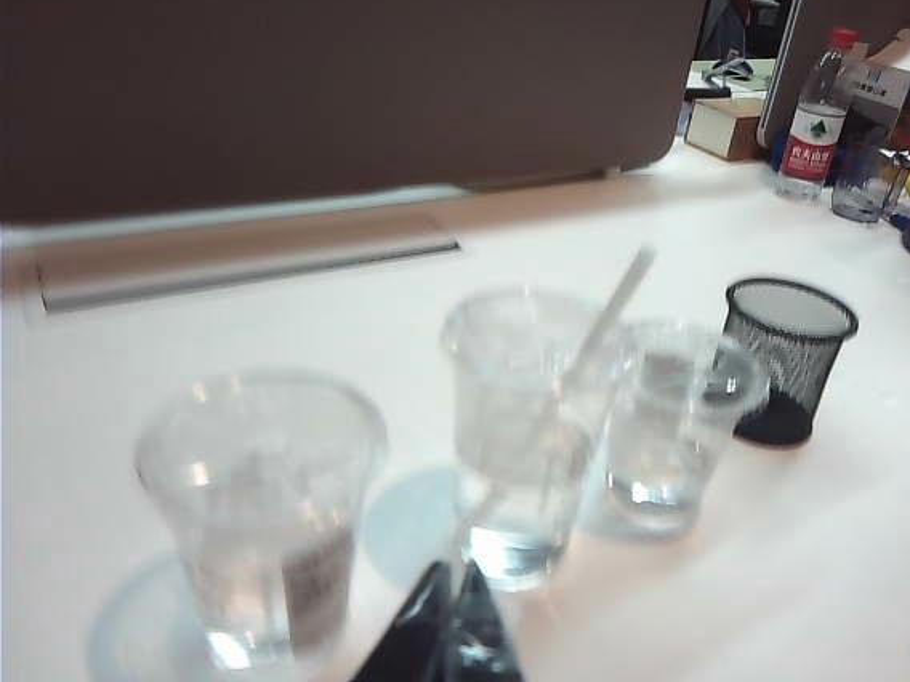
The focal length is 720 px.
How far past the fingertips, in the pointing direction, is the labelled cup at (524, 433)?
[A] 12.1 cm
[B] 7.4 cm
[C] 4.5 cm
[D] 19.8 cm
[D] 19.8 cm
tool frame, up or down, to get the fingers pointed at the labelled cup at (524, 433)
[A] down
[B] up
[A] down
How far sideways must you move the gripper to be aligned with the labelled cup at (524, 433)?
right: 0.7 cm
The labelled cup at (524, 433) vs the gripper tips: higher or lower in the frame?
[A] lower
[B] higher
[B] higher
